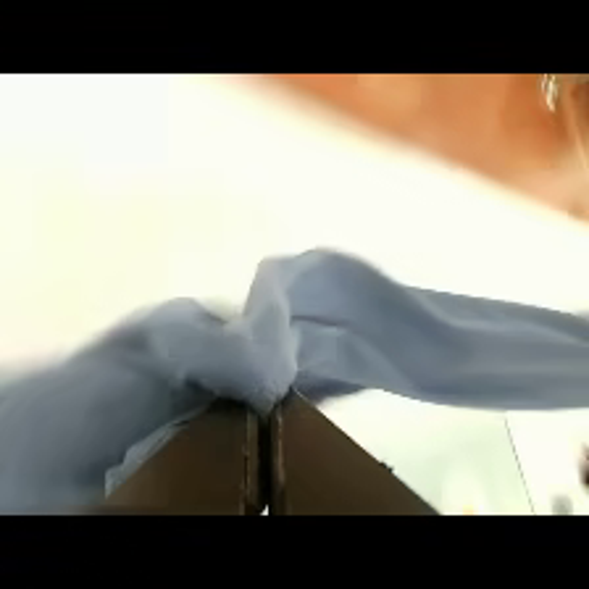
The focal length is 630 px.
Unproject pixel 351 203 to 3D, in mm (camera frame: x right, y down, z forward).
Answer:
(96, -126, 792)

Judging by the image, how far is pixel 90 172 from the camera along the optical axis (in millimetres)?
538

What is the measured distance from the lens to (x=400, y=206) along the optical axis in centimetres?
81.3

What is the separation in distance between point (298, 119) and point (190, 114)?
17.5cm

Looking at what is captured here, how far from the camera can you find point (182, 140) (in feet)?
2.04

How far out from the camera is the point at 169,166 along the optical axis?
0.60m

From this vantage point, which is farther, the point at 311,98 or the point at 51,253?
the point at 311,98

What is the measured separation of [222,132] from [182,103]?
0.05 metres

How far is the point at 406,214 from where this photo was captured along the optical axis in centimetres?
81.2

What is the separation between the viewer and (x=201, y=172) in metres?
0.63

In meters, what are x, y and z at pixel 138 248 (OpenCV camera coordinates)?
(-0.121, -0.050, 0.561)

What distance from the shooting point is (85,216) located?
52.8 cm

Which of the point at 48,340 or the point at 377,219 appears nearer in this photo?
the point at 48,340

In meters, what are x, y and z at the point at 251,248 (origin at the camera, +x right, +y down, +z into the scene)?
(-0.024, -0.059, 0.659)

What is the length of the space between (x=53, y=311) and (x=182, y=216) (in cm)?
16.5

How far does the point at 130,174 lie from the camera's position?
0.57m

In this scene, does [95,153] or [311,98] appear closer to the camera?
[95,153]

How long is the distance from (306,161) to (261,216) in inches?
4.64

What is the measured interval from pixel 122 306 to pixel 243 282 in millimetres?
141

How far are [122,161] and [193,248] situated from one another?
103mm

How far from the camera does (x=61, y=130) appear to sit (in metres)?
0.52
